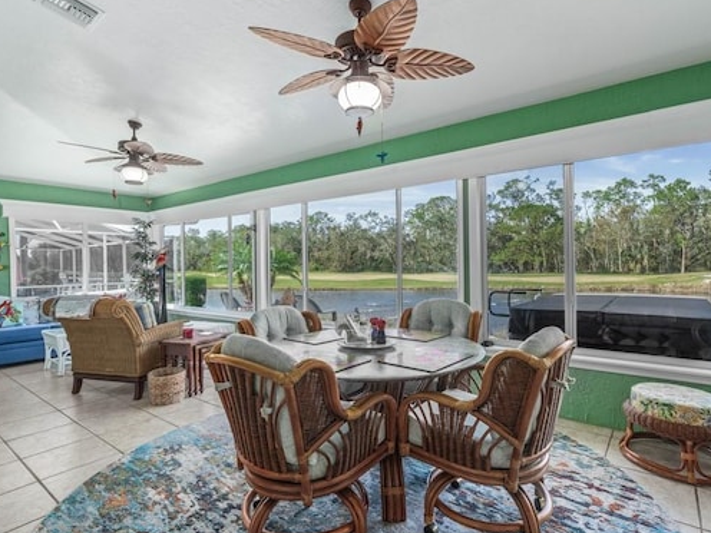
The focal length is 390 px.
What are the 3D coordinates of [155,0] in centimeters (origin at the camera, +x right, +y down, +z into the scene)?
(-136, -181, 271)

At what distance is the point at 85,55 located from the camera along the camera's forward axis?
3.45 metres

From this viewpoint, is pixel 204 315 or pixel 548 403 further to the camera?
pixel 204 315

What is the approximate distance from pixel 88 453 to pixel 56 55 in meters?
3.32

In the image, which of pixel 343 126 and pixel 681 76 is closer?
pixel 681 76

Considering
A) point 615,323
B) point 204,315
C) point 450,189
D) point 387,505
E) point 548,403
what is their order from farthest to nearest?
point 204,315 → point 450,189 → point 615,323 → point 387,505 → point 548,403

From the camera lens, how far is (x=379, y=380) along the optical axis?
1863 mm

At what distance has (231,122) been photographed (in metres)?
4.31

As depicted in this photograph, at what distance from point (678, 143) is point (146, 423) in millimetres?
4694

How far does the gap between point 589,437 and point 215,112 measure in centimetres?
451

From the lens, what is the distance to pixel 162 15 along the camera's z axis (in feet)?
9.26

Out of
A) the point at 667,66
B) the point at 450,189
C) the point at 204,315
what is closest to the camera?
the point at 667,66

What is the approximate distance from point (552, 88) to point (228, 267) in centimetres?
509

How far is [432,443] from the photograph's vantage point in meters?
1.87

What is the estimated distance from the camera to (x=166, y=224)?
7.29 meters

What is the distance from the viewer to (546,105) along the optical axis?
10.8 ft

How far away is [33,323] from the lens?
5.86 meters

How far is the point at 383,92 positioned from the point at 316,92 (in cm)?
144

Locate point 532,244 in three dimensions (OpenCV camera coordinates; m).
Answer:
(1.63, -0.21, 3.55)

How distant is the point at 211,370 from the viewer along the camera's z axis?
71.0 inches

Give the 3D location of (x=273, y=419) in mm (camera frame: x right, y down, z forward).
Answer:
(-326, 608, 1598)

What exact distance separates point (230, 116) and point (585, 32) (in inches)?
130

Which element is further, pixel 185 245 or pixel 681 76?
pixel 185 245
